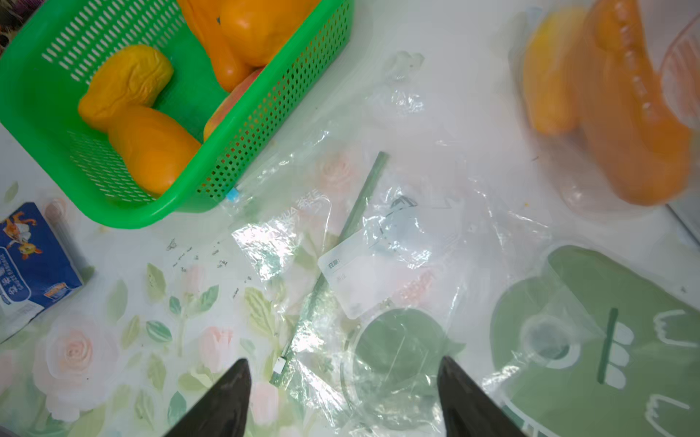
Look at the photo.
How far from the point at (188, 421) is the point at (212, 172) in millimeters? Best guess: 222 millimetres.
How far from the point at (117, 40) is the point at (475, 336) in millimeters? Best guess: 519 millimetres.
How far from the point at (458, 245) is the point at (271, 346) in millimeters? Best guess: 224 millimetres.
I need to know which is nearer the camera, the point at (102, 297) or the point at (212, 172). The point at (212, 172), by the look of it.
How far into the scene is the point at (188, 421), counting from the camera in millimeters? The point at (188, 421) sits about 65 millimetres away.
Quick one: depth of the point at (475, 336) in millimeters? It's about 246 millimetres away.
